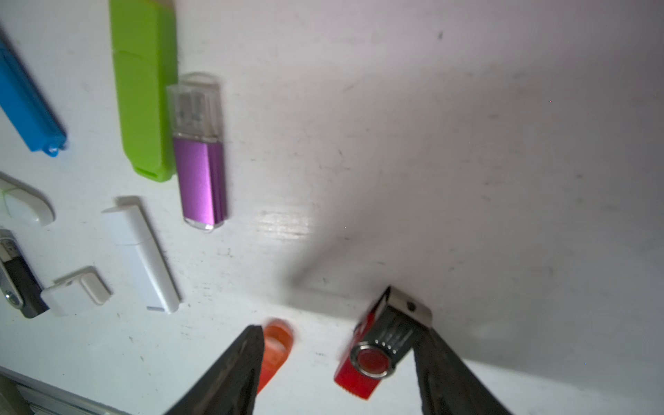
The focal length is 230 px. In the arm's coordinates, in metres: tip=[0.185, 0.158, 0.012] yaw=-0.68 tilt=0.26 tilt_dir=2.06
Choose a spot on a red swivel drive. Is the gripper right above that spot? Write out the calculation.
Red swivel drive: at (373, 352)
Where the gripper would land: (337, 322)
Gap right in the image: about 0.017 m
Gap up in the image: about 0.002 m
Image right, in the arm's axes = (cos(yaw), sin(yaw)) = (cos(-0.68), sin(-0.68)) = (0.778, -0.629)
Image up, in the arm's axes = (-sin(yaw), cos(yaw)) = (0.629, 0.778)
Move = gap right * image right + gap up * image up = 0.017 * (0.778, -0.629) + 0.002 * (0.629, 0.778) = (0.014, -0.009) m
Target = tip + move = (0.185, 0.158) + (0.014, -0.009) = (0.199, 0.149) m
Length of the move = sqrt(0.014^2 + (-0.009)^2) = 0.017 m
Lined up (within 0.02 m)? 0.017 < 0.02, so yes
